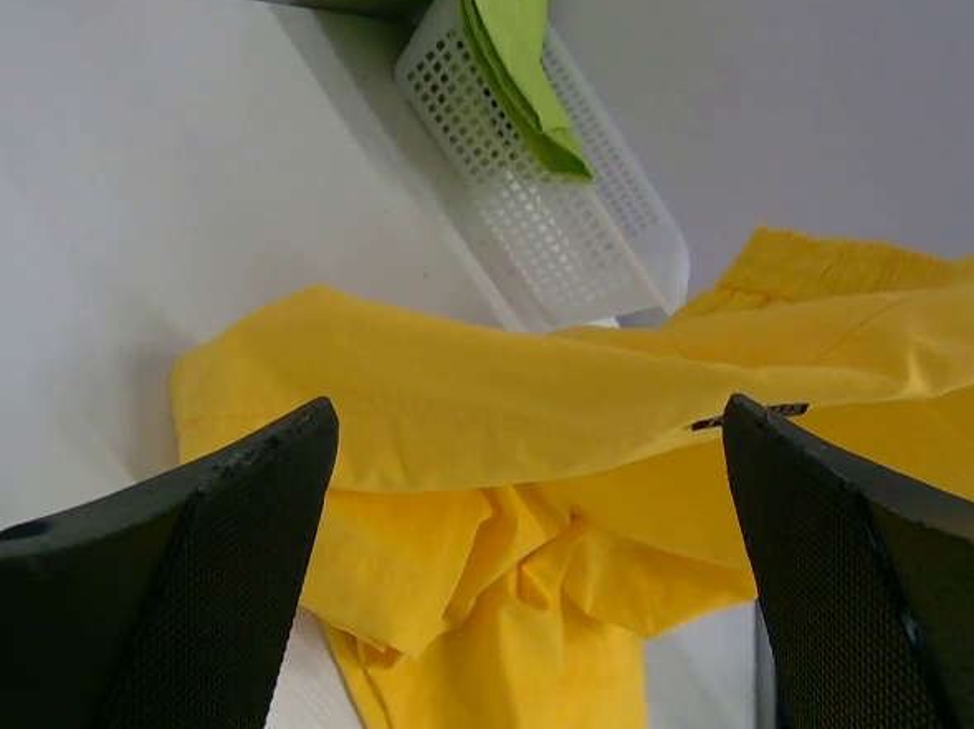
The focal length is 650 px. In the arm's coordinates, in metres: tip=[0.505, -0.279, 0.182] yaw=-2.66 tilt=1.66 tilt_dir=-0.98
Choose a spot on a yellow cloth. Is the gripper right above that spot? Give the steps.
Yellow cloth: pixel (531, 513)
Where the gripper would land: (164, 611)
Gap right in the picture ≈ 0.130 m
Gap up in the picture ≈ 0.081 m
Picture right, in the arm's axes = (cos(yaw), sin(yaw)) = (cos(-2.66), sin(-2.66)) = (-0.886, -0.463)
Picture up, in the arm's axes = (-sin(yaw), cos(yaw)) = (0.463, -0.886)
Move = gap right · picture right + gap up · picture up = 0.130 · (-0.886, -0.463) + 0.081 · (0.463, -0.886) = (-0.078, -0.132) m
New position = tip + move = (0.505, -0.279) + (-0.078, -0.132) = (0.427, -0.411) m
Length of the move = √((-0.078)² + (-0.132)²) = 0.153 m
Lined up (within 0.02 m)? 0.153 ≥ 0.02, so no
